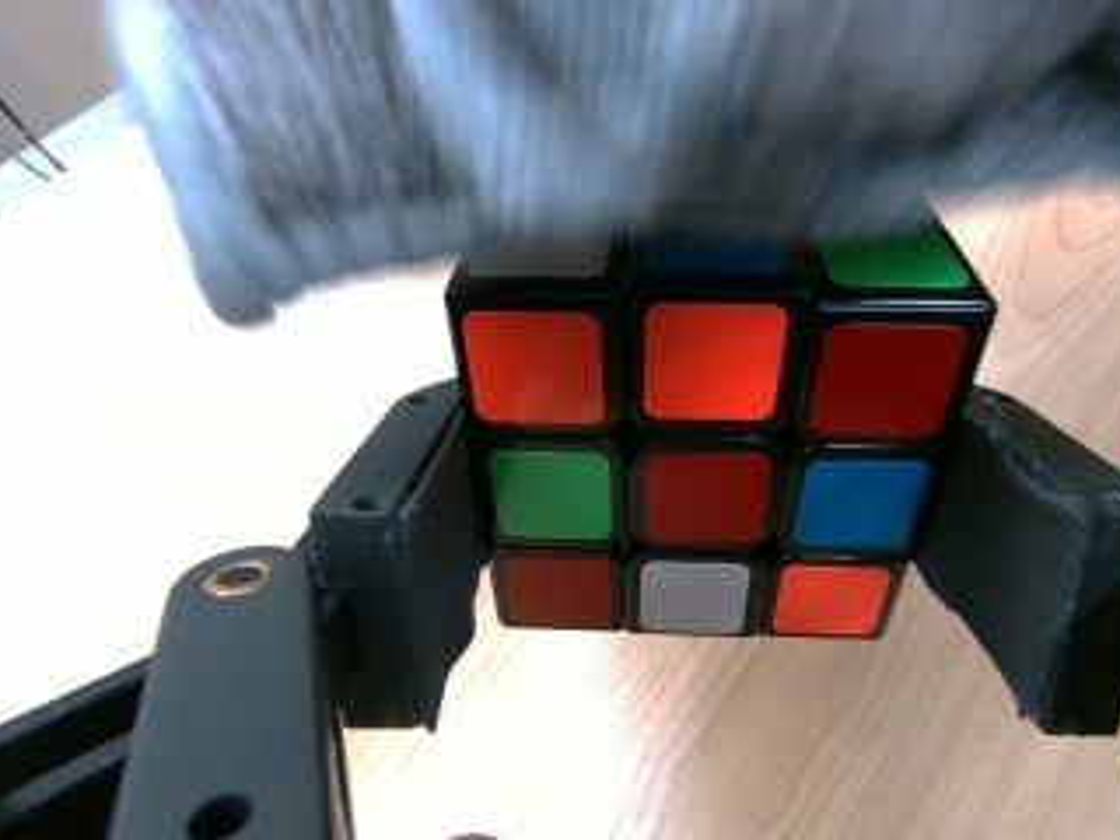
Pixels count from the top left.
Q1. What's the grasp width for the multicoloured plastic puzzle cube? Measure in meters.
A1. ~0.055 m

Q2. If I'm looking through this camera, how far away is the multicoloured plastic puzzle cube? Measure in meters.
A2. ~0.088 m

